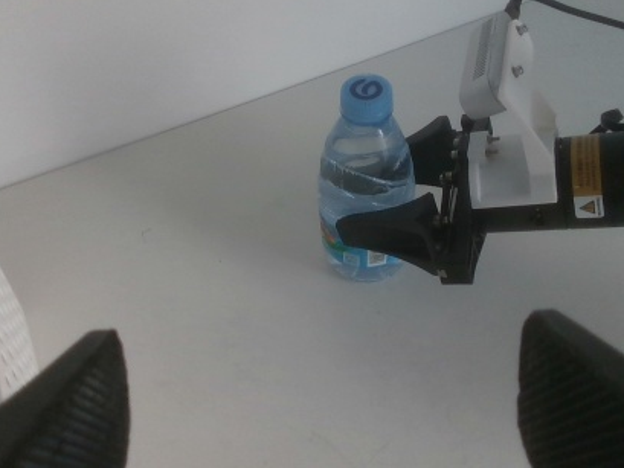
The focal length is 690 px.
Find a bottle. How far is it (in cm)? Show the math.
Position in the image: (365, 180)
Endpoints: (319, 178), (412, 178)
Span in the image = 412 - 319 = 93 px
Real span ≈ 6.1 cm
Distance from the camera = focal length · real span / span in the image = 690 · 6.1 / 93 = 45.3 cm
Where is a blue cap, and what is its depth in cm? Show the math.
Position in the image: (365, 96)
Endpoints: (340, 99), (392, 99)
Span in the image = 392 - 340 = 52 px
Real span ≈ 3.1 cm
Distance from the camera = focal length · real span / span in the image = 690 · 3.1 / 52 = 41.1 cm
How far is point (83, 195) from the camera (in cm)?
63.0
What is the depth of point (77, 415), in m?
0.095
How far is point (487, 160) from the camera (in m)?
0.405
